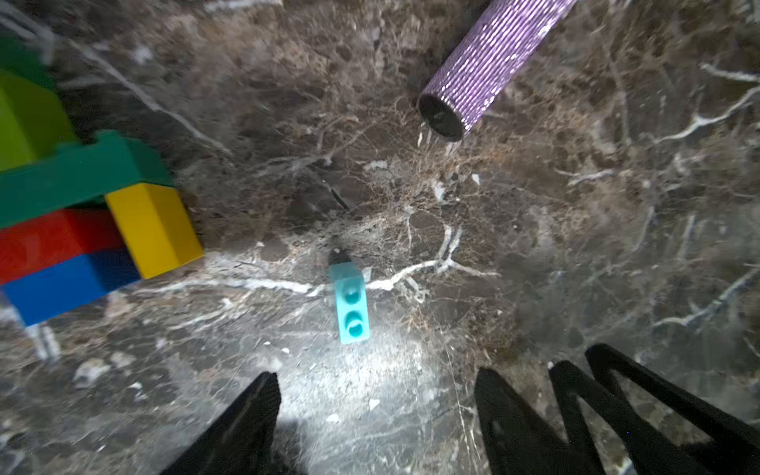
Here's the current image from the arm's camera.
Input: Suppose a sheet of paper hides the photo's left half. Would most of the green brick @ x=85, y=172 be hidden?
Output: yes
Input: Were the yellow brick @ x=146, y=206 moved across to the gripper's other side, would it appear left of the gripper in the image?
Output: no
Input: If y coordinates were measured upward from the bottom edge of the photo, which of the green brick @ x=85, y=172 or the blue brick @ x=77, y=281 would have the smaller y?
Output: the blue brick
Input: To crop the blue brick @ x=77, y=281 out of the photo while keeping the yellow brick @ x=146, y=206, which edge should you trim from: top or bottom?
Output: bottom
